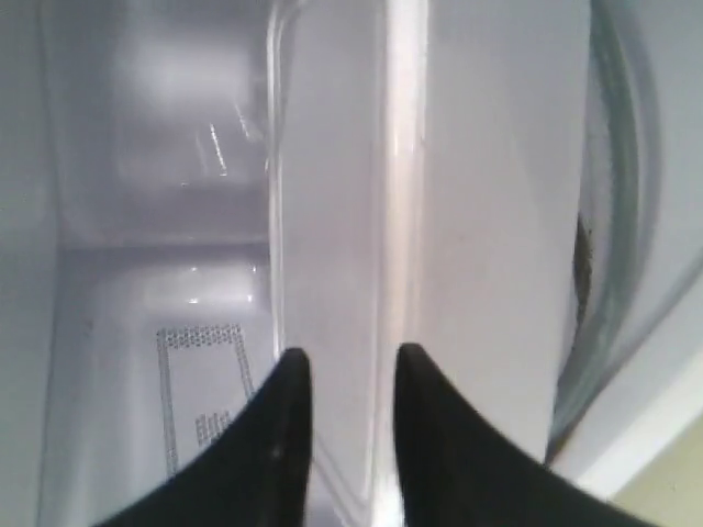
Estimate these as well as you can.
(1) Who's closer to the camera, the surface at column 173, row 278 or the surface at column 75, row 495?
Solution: the surface at column 75, row 495
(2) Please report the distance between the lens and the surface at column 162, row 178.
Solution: 363 millimeters
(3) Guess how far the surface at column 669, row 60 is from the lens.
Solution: 146 millimeters
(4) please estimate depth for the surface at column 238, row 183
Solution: 379 millimeters
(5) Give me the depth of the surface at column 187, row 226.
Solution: 383 millimeters
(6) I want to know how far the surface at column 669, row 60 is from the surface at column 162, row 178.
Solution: 303 millimeters
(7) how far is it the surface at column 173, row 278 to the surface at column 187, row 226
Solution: 38 millimeters
